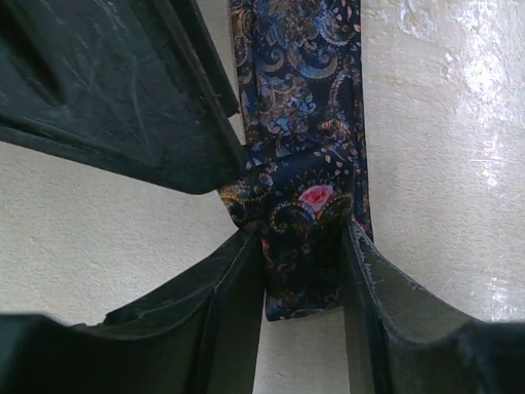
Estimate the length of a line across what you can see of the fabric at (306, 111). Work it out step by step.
Real size: about 4.1 cm
Endpoints: (242, 114), (362, 110)
Size in pixels = sqrt((362 - 242)^2 + (114 - 110)^2) = 120 px
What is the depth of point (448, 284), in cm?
15.5
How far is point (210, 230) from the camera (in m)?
0.16
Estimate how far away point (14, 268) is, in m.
0.16
